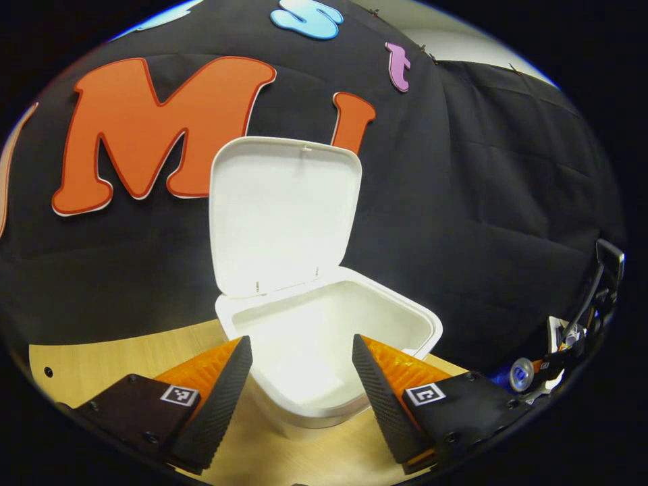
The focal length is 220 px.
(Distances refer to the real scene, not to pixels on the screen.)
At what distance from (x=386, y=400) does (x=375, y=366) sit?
0.101 feet

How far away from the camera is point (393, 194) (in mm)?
610

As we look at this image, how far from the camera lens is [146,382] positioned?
0.171 feet

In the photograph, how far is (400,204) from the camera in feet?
2.038

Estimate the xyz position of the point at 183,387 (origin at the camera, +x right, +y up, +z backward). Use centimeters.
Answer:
(-6.6, -8.1, -6.5)

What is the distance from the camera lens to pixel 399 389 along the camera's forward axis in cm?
7.9

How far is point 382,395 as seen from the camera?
3.14 inches

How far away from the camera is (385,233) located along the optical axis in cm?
64.6

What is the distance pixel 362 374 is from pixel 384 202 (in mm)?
572

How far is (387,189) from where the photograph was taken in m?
0.603

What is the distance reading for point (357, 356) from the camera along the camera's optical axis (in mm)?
133

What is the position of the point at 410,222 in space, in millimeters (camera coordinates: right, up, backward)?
(271, 73, -637)

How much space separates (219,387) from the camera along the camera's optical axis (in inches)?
2.90

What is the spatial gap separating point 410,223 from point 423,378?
2.010 feet

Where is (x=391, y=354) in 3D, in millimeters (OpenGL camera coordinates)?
(45, -79, -115)

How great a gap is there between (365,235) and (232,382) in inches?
23.27

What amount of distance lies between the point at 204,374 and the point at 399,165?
2.243 feet
